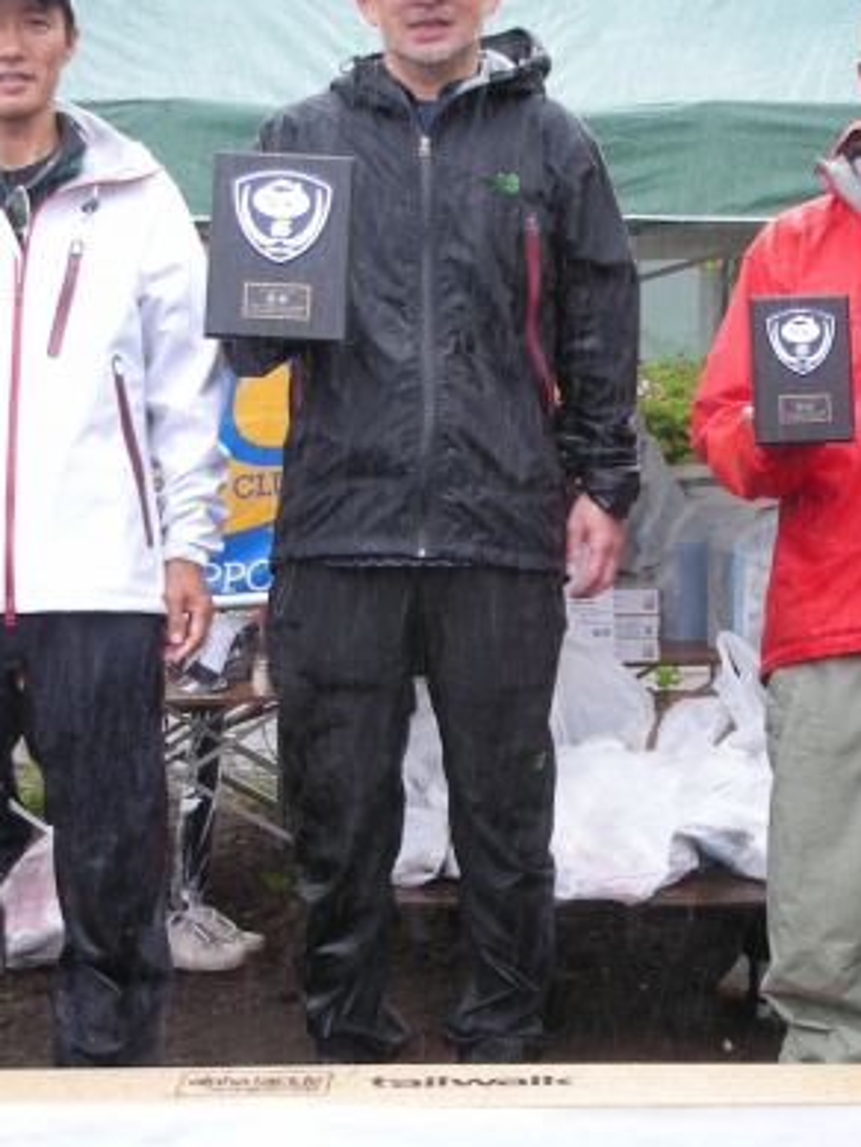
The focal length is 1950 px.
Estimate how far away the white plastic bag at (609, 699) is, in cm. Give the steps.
Edge pixels: (569, 634), (569, 747)
True size ~ 28.5 cm
Apparent size = 747 - 634 = 113 px
Distance from the camera = focal length * true size / apparent size = 1950 * 28.5 / 113 = 491.8 cm
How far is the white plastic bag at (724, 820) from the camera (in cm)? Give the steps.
Edge pixels: (725, 743), (726, 868)
True size ~ 29.5 cm
Apparent size = sqrt((726 - 725)**2 + (868 - 743)**2) = 125 px
Distance from the camera = focal length * true size / apparent size = 1950 * 29.5 / 125 = 460.2 cm
